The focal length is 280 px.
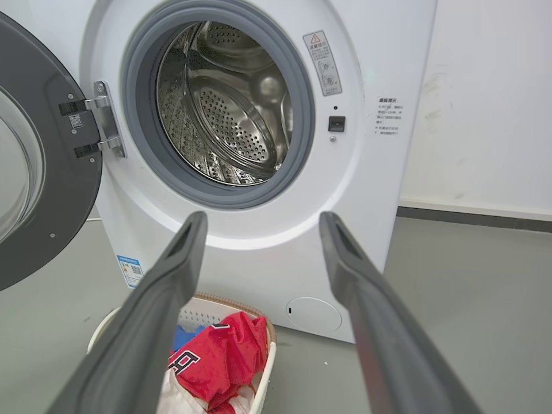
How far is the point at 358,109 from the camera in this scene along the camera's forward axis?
1.277 feet

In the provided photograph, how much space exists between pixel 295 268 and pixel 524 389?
0.496m

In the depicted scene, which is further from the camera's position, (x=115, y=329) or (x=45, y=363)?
(x=45, y=363)

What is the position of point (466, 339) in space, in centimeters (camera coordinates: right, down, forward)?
(42.0, 29.4, 64.3)

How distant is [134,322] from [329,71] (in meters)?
0.389

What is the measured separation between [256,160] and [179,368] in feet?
1.977

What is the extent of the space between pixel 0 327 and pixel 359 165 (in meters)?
0.955

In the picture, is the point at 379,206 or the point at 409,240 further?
the point at 409,240

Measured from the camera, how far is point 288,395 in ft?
1.800

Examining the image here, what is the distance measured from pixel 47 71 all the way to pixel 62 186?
0.185 m

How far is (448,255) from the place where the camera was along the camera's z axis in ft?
2.922

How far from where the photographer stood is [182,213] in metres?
0.574

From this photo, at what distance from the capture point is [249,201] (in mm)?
516

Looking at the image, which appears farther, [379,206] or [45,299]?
[45,299]

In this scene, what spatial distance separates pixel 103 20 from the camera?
0.426 meters

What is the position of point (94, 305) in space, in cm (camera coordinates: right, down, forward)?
(-49.6, 26.9, 74.3)

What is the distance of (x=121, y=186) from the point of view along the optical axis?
567 millimetres

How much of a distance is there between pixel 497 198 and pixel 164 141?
1.039m

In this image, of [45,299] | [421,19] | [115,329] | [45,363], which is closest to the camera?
[115,329]

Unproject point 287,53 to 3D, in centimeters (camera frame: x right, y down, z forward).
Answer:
(1.5, -20.6, 37.9)

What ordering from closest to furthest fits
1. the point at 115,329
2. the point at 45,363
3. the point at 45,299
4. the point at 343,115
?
1. the point at 115,329
2. the point at 343,115
3. the point at 45,363
4. the point at 45,299

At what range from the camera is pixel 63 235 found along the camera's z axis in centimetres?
49.6

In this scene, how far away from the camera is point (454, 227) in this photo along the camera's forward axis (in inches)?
40.04
